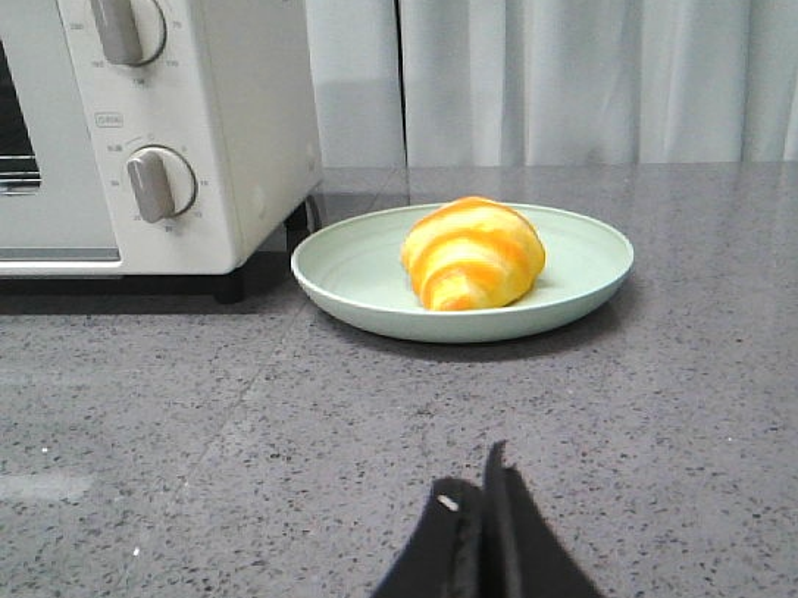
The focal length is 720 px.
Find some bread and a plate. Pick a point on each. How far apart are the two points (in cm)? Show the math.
Bread: at (472, 254), depth ≈ 38.3 cm
Plate: at (347, 268), depth ≈ 45.2 cm
Gap in the image plane ≈ 7.7 cm
Depth gap = 45.2 - 38.3 = 6.9 cm
Total distance = sqrt(gap in the image plane^2 + depth gap^2) = sqrt(7.7^2 + 6.9^2) = 10.3 cm
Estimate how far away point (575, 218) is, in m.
0.48
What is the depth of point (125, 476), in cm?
27.6
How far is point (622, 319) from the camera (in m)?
0.40
